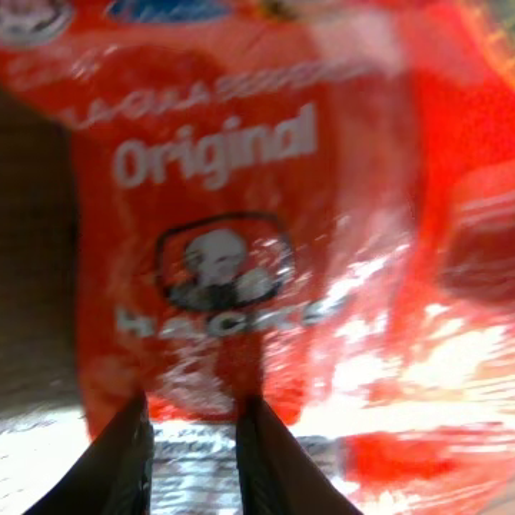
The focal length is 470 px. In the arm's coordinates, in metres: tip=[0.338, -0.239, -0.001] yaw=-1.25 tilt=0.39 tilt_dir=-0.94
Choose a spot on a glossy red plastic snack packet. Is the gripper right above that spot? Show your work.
Glossy red plastic snack packet: at (346, 156)
Spot straight below the gripper: (184, 422)
Error right in the picture ≈ 0.023 m
Error up in the picture ≈ 0.054 m
Picture right, in the arm's axes = (cos(yaw), sin(yaw)) = (cos(-1.25), sin(-1.25)) = (0.315, -0.949)
Picture up, in the arm's axes = (-sin(yaw), cos(yaw)) = (0.949, 0.315)
Move = error right · picture right + error up · picture up = 0.023 · (0.315, -0.949) + 0.054 · (0.949, 0.315) = (0.058, -0.005) m
New position = tip + move = (0.338, -0.239) + (0.058, -0.005) = (0.396, -0.244) m
Length of the move = √(0.058² + (-0.005)²) = 0.058 m
Lined up (within 0.02 m)? 0.058 ≥ 0.02, so no
